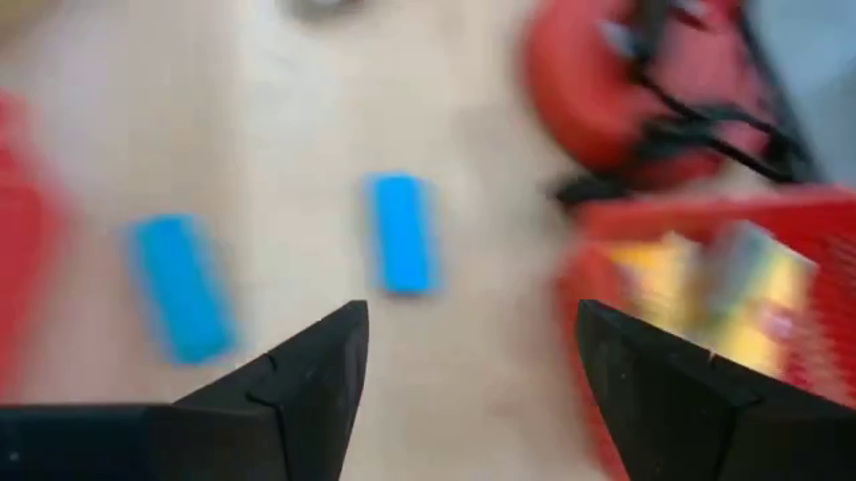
**Question:** How far off are the gripper fingertips from the basket seen at (807, 214)? Answer in a sentence.
**Answer:** Distance is 179 mm.

**Question:** gripper pushed 110 mm where it points... still short of the blue eraser seen at (185, 293)? Yes or no?
**Answer:** no

**Question:** How far left or right should I steer the arm to line up with the blue eraser seen at (185, 293)? Tell me briefly.
**Answer:** Looks like 102 mm to the left.

